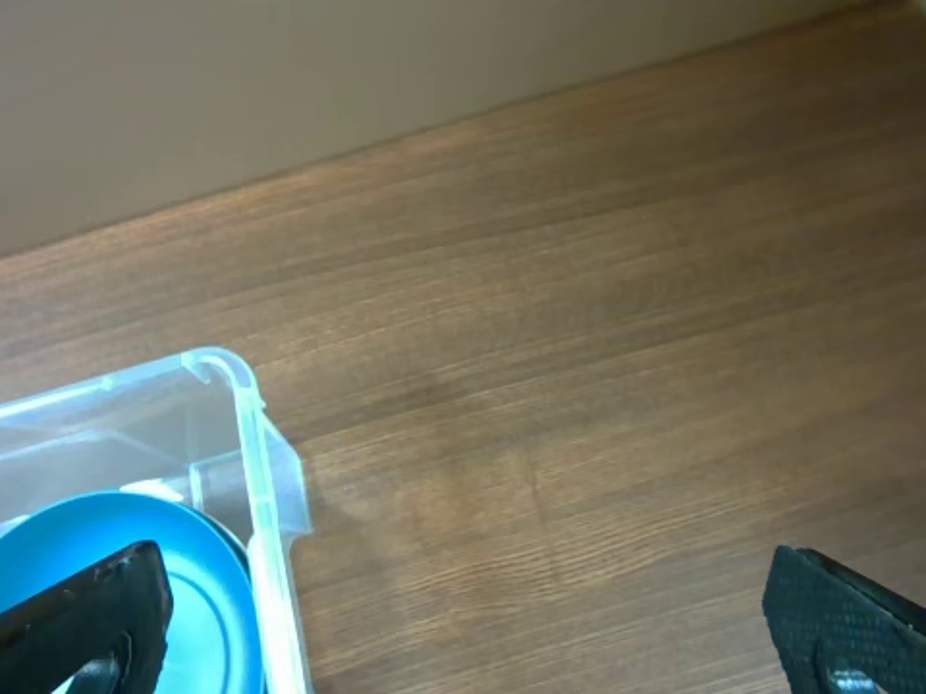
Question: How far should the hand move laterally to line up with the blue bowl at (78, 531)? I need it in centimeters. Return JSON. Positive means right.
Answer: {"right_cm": -24.3}

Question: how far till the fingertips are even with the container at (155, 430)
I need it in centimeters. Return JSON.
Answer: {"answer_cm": 24.2}

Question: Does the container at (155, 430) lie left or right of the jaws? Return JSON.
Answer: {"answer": "left"}

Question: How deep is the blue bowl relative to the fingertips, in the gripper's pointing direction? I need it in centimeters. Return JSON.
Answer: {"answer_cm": 21.7}

